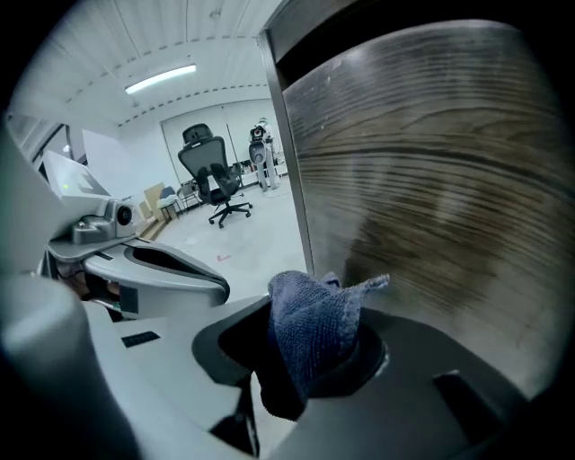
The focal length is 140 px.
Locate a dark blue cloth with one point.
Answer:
(314, 328)

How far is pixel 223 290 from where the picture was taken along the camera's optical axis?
0.320ft

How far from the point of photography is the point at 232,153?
3.486 meters

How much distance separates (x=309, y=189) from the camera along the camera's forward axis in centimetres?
12.3

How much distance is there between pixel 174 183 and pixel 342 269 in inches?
178.06

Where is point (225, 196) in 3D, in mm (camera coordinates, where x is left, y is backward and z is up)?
(673, -1366, 359)

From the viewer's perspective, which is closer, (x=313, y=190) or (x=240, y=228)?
(x=313, y=190)

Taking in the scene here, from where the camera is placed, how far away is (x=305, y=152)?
105 mm

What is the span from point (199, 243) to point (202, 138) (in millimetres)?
1103

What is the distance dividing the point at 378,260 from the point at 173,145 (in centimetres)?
469.6

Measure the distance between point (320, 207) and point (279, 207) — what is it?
164.7 centimetres

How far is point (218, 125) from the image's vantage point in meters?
3.014

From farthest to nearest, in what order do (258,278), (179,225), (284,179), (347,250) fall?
1. (284,179)
2. (179,225)
3. (258,278)
4. (347,250)

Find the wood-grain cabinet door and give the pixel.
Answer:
[431, 181]

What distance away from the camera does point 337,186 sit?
9.5cm

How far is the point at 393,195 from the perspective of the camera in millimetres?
64

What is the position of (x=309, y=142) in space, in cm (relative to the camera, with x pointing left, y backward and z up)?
(-1.6, -9.6, 6.9)

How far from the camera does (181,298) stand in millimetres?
72

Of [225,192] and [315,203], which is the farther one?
[225,192]
